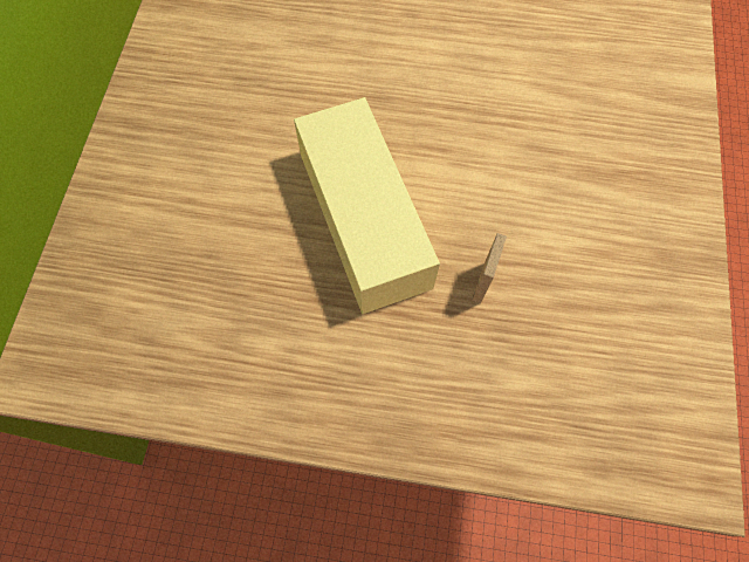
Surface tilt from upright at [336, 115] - 90°
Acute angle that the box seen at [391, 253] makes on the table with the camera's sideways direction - 69°
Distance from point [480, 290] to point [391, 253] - 11.9 cm
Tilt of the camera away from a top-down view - 22°
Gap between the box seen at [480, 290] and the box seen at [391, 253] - 5.0 cm
